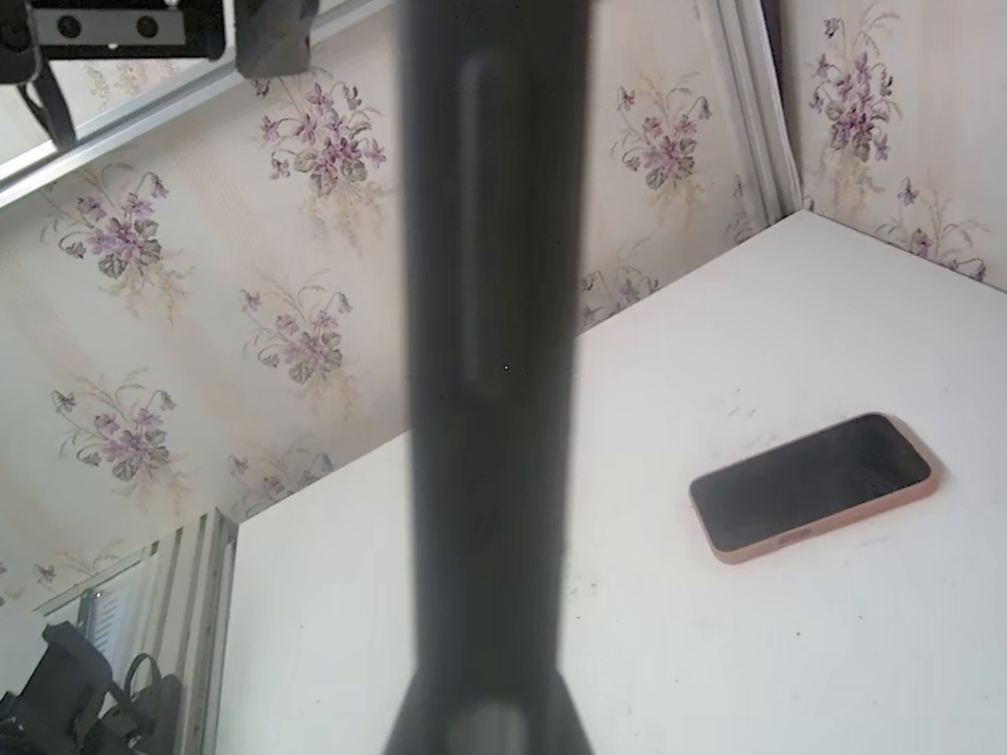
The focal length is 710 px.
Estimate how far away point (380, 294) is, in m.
0.781
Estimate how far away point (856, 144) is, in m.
0.715
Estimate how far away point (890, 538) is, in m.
0.444
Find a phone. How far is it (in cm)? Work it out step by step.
Position in the image: (852, 471)
Edge pixels: (704, 524), (916, 447)
Span in pixels = √((916 - 704)² + (524 - 447)²) = 226 px
True span ≈ 14.8 cm
Depth = focal length × true span / span in pixels = 710 × 14.8 / 226 = 46.5 cm
